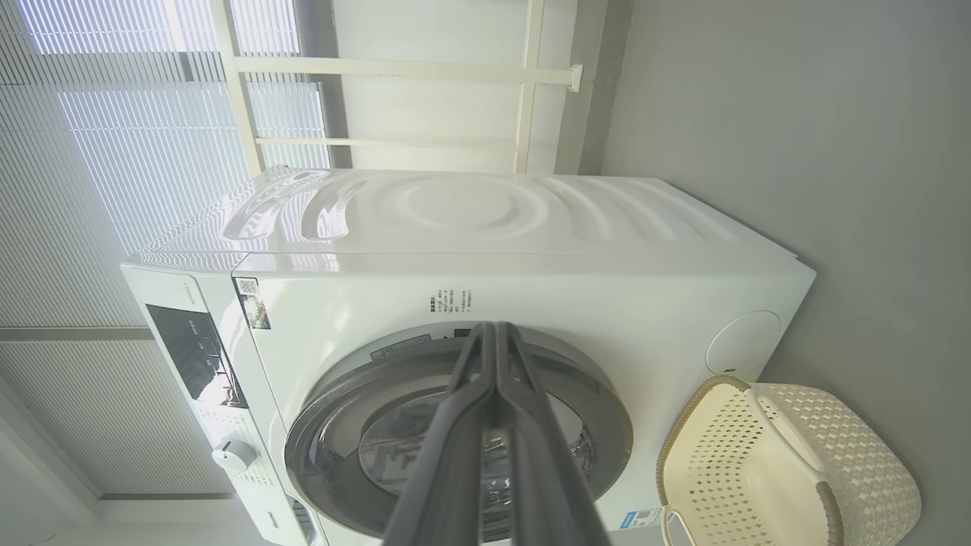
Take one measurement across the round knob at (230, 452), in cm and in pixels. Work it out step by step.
Actual size ≈ 5.3 cm
Edges: (219, 443), (248, 466)
Size in pixels = √((248 − 219)² + (466 − 443)²) = 37 px
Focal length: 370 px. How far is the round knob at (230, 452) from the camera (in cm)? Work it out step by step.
Depth = focal length × actual size / size in pixels = 370 × 5.3 / 37 = 53.0 cm
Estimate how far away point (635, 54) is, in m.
0.93
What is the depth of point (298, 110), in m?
1.21
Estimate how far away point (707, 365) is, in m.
0.51
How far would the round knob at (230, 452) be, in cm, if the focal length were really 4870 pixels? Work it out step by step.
Depth = focal length × actual size / size in pixels = 4870 × 5.3 / 37 = 697.6 cm
